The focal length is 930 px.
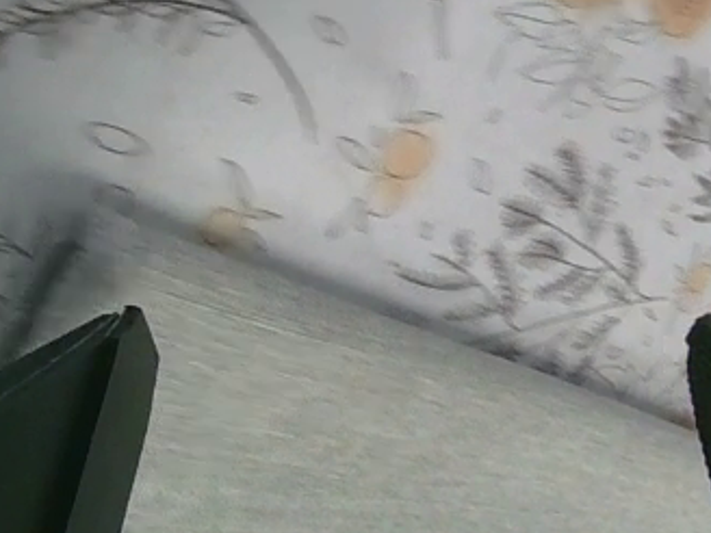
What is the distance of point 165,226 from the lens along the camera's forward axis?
17.1cm

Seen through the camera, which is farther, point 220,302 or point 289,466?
point 289,466

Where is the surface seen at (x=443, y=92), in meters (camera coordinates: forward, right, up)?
(0.191, 0.018, 0.036)

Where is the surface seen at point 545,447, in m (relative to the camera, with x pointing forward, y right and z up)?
(0.283, 0.058, -0.055)

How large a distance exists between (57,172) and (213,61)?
0.103ft

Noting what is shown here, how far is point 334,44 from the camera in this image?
17.1 cm

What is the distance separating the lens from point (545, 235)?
0.766ft

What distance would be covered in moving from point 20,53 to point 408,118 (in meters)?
0.078

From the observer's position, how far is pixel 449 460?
0.839 ft

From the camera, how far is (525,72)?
0.661 feet

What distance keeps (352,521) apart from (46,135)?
136 millimetres

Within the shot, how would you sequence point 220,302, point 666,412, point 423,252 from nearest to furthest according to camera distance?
point 220,302
point 423,252
point 666,412

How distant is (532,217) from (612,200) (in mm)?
29

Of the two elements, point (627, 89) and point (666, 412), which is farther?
point (666, 412)

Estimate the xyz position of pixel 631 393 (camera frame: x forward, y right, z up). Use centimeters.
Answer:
(29.8, 9.0, -4.1)

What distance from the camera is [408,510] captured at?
0.257 m

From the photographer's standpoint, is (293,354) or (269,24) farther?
(293,354)

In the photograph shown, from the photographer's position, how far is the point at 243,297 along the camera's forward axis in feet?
0.613

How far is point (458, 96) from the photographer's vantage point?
19.4cm

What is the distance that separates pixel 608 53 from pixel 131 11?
0.381 ft

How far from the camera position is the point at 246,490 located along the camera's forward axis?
21.6cm

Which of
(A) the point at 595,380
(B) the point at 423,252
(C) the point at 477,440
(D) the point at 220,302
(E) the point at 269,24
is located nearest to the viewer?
(E) the point at 269,24

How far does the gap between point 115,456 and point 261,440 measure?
7.6 cm
